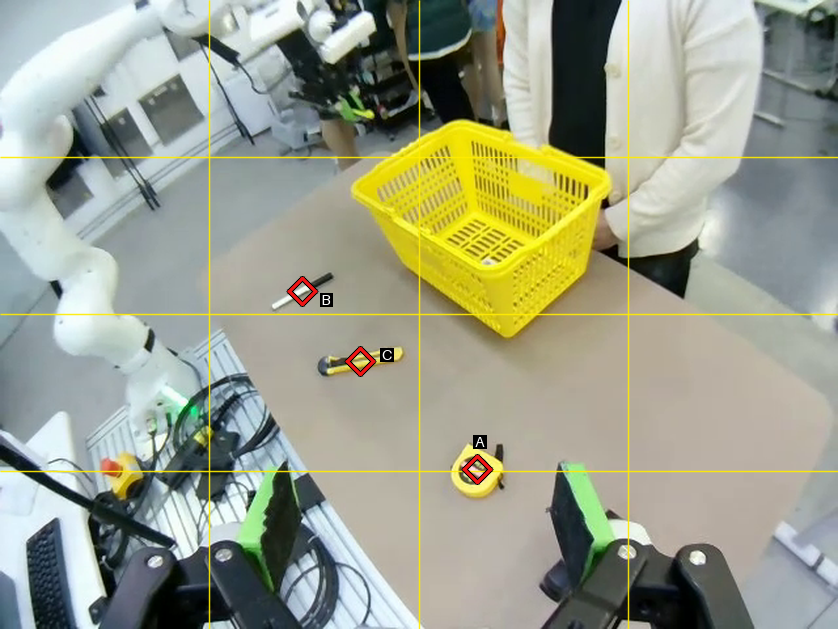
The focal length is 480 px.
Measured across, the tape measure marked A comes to 6.5 cm.
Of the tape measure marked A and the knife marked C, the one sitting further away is the knife.
